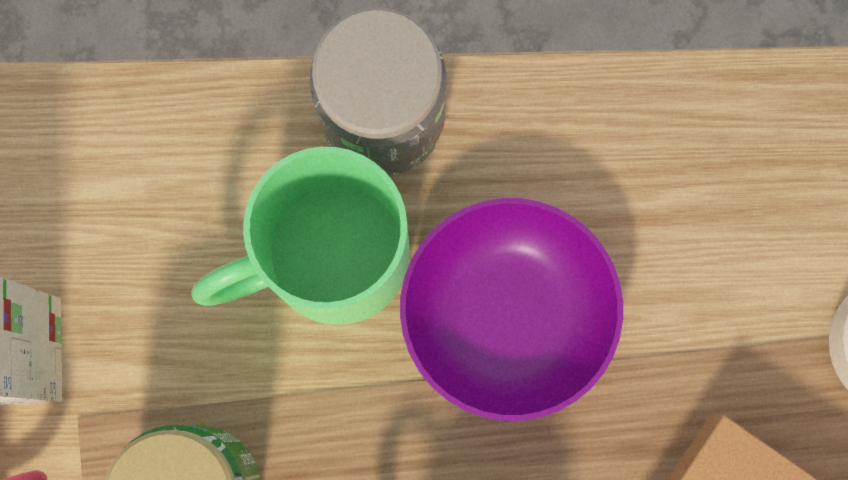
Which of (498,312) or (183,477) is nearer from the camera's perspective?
(183,477)

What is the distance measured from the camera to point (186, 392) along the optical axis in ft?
2.52

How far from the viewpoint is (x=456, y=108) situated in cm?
78.7

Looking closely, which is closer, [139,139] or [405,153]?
[405,153]

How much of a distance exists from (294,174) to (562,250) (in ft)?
0.50

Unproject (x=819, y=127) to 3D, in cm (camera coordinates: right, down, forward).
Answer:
(21.8, -6.2, 78.5)

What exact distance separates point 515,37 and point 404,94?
0.95 meters

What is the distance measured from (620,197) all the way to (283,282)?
190 mm

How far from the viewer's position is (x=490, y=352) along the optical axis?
76.3 cm

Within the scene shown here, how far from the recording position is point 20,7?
5.310ft

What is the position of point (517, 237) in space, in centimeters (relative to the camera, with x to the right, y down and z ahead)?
(5.0, -0.1, 76.5)

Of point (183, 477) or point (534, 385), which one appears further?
point (534, 385)

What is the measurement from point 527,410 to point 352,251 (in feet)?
0.42

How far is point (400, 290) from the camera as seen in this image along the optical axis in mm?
774

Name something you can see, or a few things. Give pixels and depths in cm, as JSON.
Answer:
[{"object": "jar", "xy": [380, 88], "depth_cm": 68.1}, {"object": "mug", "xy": [319, 239], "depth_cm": 77.3}]

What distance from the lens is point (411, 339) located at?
2.420 feet

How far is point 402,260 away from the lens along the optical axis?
69.5 cm

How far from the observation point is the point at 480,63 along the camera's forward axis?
0.79 m
